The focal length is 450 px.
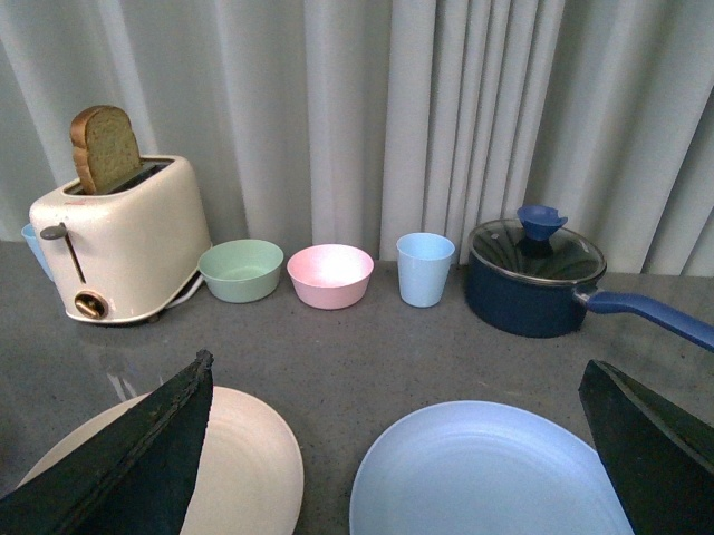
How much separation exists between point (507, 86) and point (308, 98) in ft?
0.859

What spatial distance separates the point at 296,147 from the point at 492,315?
0.368 metres

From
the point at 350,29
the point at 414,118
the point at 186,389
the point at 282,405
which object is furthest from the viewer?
the point at 414,118

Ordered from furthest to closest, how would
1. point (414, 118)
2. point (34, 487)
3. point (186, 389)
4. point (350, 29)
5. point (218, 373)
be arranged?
1. point (414, 118)
2. point (350, 29)
3. point (218, 373)
4. point (186, 389)
5. point (34, 487)

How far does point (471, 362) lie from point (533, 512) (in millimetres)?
182

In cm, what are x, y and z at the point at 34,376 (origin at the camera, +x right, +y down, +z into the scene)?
(-35.9, 11.5, 48.9)

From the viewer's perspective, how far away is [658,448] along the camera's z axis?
0.078 m

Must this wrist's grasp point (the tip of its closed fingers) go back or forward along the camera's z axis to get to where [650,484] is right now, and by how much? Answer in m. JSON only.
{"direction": "back", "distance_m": 0.021}

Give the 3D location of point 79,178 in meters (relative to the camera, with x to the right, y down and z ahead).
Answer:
(-0.339, -0.115, 0.538)

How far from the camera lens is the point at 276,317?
58.4cm

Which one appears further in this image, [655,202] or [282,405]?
[655,202]

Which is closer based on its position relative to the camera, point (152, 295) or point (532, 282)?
point (532, 282)

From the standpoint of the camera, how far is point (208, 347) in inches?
20.97

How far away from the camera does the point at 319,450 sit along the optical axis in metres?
0.408

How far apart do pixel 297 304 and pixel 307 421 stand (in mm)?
205

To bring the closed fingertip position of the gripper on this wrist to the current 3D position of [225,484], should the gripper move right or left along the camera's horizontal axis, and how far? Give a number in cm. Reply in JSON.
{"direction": "left", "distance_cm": 11.7}

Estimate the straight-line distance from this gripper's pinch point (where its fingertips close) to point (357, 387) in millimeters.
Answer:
390

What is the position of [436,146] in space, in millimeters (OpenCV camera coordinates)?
(110, -175, 612)

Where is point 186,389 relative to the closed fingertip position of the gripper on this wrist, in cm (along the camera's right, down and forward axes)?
(-4.0, 0.0, -1.6)

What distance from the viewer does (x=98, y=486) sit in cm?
6.2

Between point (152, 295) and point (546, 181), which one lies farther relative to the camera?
point (546, 181)

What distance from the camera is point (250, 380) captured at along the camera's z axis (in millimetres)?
485

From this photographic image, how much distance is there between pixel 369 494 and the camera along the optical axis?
1.143 ft

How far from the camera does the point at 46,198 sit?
0.508 meters

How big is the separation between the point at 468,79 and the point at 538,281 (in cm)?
26.9

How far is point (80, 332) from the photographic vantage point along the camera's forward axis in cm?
55.6

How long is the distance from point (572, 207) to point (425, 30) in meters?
0.323
